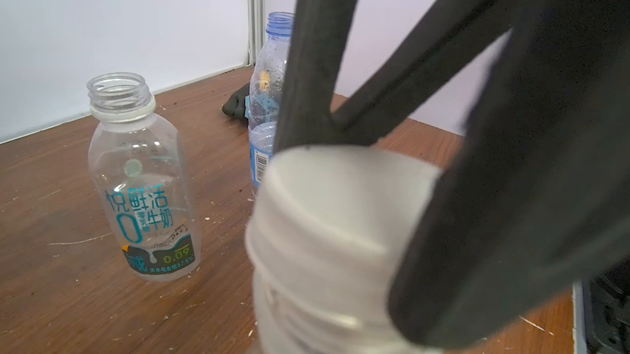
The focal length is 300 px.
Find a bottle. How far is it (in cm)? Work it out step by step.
Pixel: (137, 165)
Edges: (115, 72), (165, 280)
Span in pixels = sqrt((165 - 115)**2 + (280 - 72)**2) = 214 px
Physical span ~ 16.4 cm
Depth = focal length * physical span / span in pixels = 300 * 16.4 / 214 = 23.0 cm
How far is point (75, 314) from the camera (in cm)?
25.2
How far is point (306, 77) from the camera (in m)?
0.061
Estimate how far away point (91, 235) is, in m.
0.315
